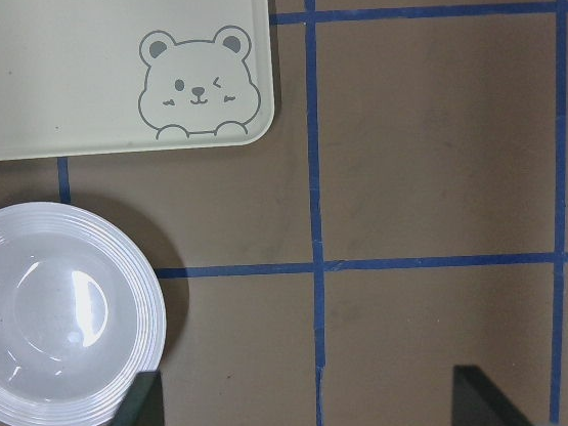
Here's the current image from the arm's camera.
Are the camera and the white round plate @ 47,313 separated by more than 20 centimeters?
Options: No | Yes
Yes
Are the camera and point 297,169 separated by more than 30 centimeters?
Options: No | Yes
Yes
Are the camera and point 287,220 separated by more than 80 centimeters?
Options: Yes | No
No
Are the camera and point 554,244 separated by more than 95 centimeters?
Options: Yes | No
No
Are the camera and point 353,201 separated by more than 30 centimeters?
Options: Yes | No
Yes
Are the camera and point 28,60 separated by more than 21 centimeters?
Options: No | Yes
Yes
